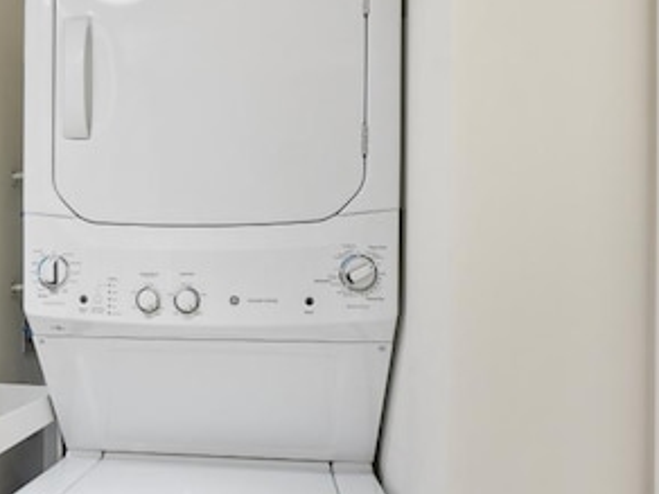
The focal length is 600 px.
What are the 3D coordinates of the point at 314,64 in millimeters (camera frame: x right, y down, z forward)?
(-51, -393, 1407)

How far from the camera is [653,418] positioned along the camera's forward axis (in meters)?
0.94

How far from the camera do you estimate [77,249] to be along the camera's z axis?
133 cm

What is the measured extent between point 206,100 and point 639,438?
104cm

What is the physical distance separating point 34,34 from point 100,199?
1.41ft

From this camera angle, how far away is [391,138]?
140cm

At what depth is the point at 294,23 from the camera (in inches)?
55.6

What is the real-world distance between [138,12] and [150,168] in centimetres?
36

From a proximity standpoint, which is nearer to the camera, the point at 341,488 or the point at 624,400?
the point at 624,400

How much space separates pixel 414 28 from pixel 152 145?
0.59 m

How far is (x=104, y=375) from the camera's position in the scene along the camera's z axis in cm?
139

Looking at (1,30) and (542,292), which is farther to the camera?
(1,30)

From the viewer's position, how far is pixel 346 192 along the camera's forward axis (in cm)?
139

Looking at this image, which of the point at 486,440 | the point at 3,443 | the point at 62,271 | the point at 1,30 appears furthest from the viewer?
the point at 1,30

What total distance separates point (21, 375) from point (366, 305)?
1191 millimetres

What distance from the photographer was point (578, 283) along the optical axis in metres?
0.96

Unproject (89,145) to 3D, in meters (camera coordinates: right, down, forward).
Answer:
(-0.57, -0.24, 1.36)

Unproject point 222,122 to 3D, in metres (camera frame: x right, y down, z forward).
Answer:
(-0.25, -0.28, 1.38)

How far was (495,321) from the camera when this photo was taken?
938 mm

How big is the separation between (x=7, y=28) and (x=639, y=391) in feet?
6.19

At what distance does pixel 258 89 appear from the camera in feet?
4.58

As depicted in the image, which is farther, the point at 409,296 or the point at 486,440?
the point at 409,296

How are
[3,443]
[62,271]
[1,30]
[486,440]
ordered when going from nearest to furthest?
[486,440] → [3,443] → [62,271] → [1,30]
